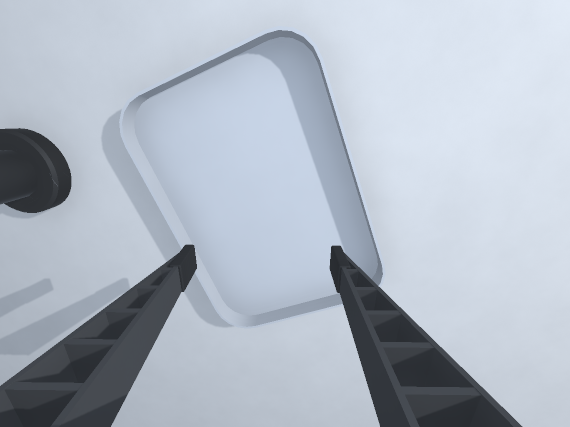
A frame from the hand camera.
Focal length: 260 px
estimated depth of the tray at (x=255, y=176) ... 26.9 centimeters
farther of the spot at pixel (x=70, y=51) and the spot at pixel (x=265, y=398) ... The spot at pixel (x=265, y=398)
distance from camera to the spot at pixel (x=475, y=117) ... 24.2 centimeters
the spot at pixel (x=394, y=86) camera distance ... 23.6 centimeters
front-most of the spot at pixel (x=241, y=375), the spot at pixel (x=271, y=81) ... The spot at pixel (x=271, y=81)
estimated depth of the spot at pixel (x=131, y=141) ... 25.2 centimeters
